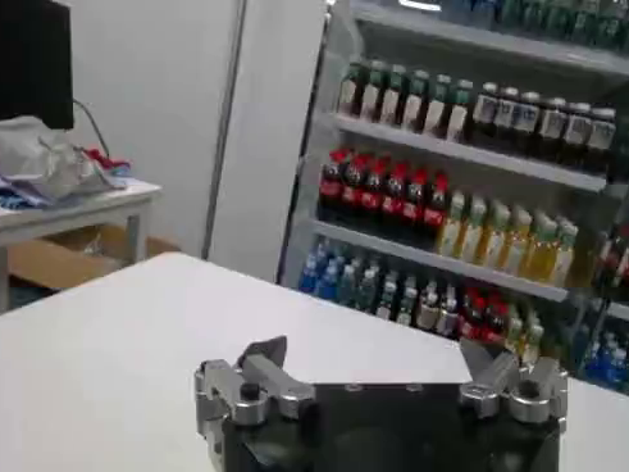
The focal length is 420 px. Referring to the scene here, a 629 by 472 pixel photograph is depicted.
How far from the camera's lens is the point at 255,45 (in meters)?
2.052

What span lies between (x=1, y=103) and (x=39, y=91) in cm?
9.9

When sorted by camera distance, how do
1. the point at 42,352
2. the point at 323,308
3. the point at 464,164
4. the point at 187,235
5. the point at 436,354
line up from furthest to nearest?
the point at 187,235 → the point at 464,164 → the point at 323,308 → the point at 436,354 → the point at 42,352

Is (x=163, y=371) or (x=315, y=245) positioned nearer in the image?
(x=163, y=371)

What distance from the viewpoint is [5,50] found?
1.076 metres

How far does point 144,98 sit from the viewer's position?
228.1 centimetres

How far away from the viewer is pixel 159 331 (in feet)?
1.721

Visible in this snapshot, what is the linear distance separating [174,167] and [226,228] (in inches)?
16.56

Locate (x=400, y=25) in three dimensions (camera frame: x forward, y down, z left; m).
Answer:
(1.292, -0.651, -0.266)

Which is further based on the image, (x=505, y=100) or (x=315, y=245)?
(x=315, y=245)

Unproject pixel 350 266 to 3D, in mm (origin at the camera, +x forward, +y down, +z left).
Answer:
(1470, 105, -127)

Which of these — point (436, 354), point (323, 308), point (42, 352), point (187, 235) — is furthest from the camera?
point (187, 235)

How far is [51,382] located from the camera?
411 millimetres

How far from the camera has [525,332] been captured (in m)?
1.339

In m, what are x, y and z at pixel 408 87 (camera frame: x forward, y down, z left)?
(1.357, -0.481, -0.305)

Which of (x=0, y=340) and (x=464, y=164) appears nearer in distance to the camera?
(x=0, y=340)

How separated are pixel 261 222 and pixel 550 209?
4.380ft

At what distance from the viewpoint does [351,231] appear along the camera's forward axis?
1.400 m

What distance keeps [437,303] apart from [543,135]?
0.636 metres

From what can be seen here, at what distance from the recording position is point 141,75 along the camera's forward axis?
226.4 cm

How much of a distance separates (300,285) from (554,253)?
844 mm

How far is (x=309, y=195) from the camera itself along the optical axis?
1.441 meters

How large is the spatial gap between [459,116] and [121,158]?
1.847m
